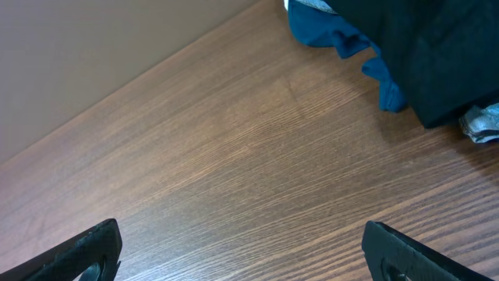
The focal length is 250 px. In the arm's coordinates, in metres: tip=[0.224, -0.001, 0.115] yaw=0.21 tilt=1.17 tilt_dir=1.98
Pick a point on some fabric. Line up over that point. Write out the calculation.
Fabric: at (321, 30)
Going straight down, the gripper lands: below the picture
Gap right in the picture ≈ 0.060 m
Gap up in the picture ≈ 0.299 m
Picture right, in the arm's axes = (cos(yaw), sin(yaw)) = (cos(0.21), sin(0.21)) = (0.978, 0.208)
Picture up, in the arm's axes = (-sin(yaw), cos(yaw)) = (-0.208, 0.978)
Move = gap right × picture right + gap up × picture up = 0.060 × (0.978, 0.208) + 0.299 × (-0.208, 0.978) = (-0.004, 0.305) m
Target = tip + move = (0.224, -0.001) + (-0.004, 0.305) = (0.220, 0.304) m
Length of the move = √((-0.004)² + 0.305²) = 0.305 m
Lined up before the move (within 0.02 m)? 0.305 ≥ 0.02, so no
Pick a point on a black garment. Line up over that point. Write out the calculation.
Black garment: at (435, 35)
Going straight down, the gripper lands: below the picture
Gap right in the picture ≈ 0.129 m
Gap up in the picture ≈ 0.149 m
Picture right, in the arm's axes = (cos(yaw), sin(yaw)) = (cos(0.21), sin(0.21)) = (0.978, 0.208)
Picture up, in the arm's axes = (-sin(yaw), cos(yaw)) = (-0.208, 0.978)
Move = gap right × picture right + gap up × picture up = 0.129 × (0.978, 0.208) + 0.149 × (-0.208, 0.978) = (0.095, 0.173) m
Target = tip + move = (0.224, -0.001) + (0.095, 0.173) = (0.319, 0.172) m
Length of the move = √(0.095² + 0.173²) = 0.197 m
Lined up before the move (within 0.02 m)? 0.197 ≥ 0.02, so no
